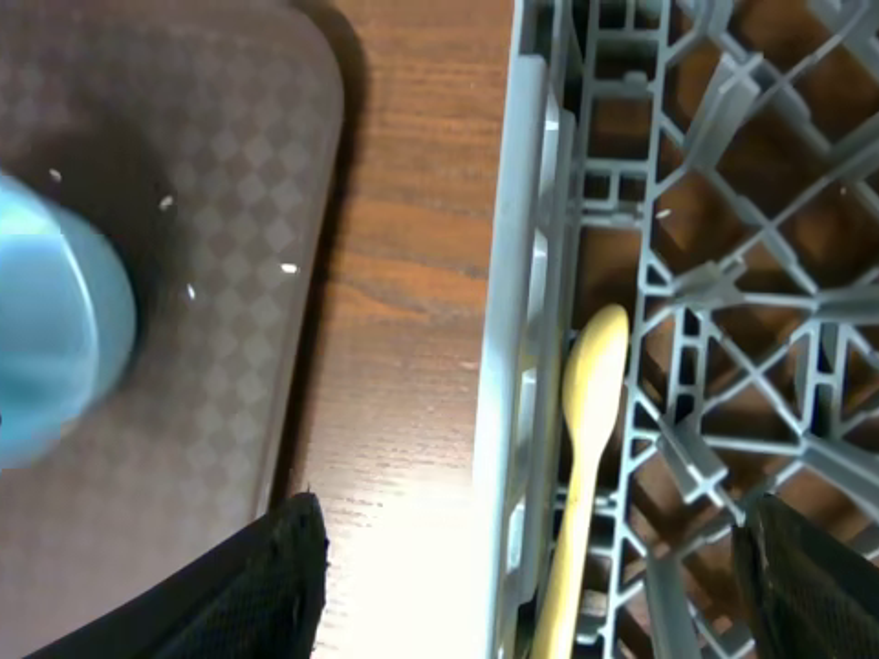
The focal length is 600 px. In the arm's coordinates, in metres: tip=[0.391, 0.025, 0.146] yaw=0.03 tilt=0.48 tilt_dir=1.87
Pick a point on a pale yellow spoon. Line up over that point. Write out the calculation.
Pale yellow spoon: at (592, 381)
Spot straight below the gripper: (570, 434)
Gap right in the picture: about 0.008 m
Gap up in the picture: about 0.020 m
Picture right, in the arm's axes = (cos(yaw), sin(yaw)) = (cos(0.03), sin(0.03)) = (1.000, 0.030)
Picture up, in the arm's axes = (-sin(yaw), cos(yaw)) = (-0.030, 1.000)
Move = gap right * picture right + gap up * picture up = 0.008 * (1.000, 0.030) + 0.020 * (-0.030, 1.000) = (0.007, 0.020) m
New position = tip + move = (0.391, 0.025) + (0.007, 0.020) = (0.398, 0.045) m
Length of the move = sqrt(0.007^2 + 0.020^2) = 0.021 m
Lined up before moving (within 0.02 m)? 0.021 >= 0.02, so no
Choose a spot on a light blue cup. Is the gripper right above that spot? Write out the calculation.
Light blue cup: at (39, 295)
Spot straight below the gripper: (570, 434)
Gap right in the picture: about -0.245 m
Gap up in the picture: about 0.053 m
Picture right, in the arm's axes = (cos(yaw), sin(yaw)) = (cos(0.03), sin(0.03)) = (1.000, 0.030)
Picture up, in the arm's axes = (-sin(yaw), cos(yaw)) = (-0.030, 1.000)
Move = gap right * picture right + gap up * picture up = -0.245 * (1.000, 0.030) + 0.053 * (-0.030, 1.000) = (-0.247, 0.046) m
New position = tip + move = (0.391, 0.025) + (-0.247, 0.046) = (0.144, 0.071) m
Length of the move = sqrt((-0.247)^2 + 0.046^2) = 0.251 m
Lined up (within 0.02 m)? 0.251 >= 0.02, so no
